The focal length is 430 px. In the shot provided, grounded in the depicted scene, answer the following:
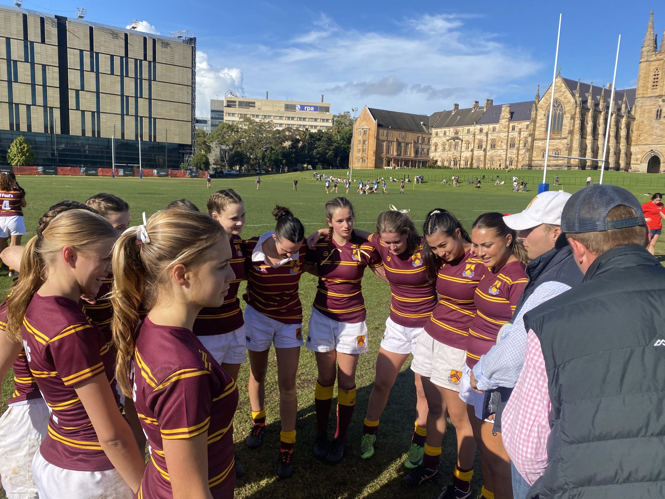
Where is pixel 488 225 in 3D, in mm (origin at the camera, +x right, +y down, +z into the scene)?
(1139, -174, 3129)

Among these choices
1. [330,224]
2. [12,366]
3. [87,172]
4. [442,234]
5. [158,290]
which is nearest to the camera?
[158,290]

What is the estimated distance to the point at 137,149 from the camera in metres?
76.9

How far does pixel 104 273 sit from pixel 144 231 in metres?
0.60

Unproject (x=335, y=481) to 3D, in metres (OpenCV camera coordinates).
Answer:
(0.02, 1.95, 3.60)

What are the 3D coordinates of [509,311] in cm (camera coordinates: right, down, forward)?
(125, 44, 303)

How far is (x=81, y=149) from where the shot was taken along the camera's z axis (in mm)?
73000

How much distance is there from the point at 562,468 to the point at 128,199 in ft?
87.3

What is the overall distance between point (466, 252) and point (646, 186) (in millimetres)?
58381

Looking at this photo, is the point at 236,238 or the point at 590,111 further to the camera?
the point at 590,111

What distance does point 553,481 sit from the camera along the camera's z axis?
1468 millimetres

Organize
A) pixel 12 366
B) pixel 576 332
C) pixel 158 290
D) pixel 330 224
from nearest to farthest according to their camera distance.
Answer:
pixel 576 332 → pixel 158 290 → pixel 12 366 → pixel 330 224

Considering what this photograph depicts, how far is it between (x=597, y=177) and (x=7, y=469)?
230 feet

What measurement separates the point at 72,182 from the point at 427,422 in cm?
4768

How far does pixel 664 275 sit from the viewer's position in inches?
53.9

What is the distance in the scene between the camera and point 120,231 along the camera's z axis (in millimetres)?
3699

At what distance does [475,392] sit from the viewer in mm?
2949

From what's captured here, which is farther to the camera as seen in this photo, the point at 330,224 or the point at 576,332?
the point at 330,224

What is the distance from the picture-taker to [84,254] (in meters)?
2.08

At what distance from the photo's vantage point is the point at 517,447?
66.7 inches

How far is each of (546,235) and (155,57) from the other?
296 ft

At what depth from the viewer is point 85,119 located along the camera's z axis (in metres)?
74.2

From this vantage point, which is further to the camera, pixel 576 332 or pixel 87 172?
pixel 87 172
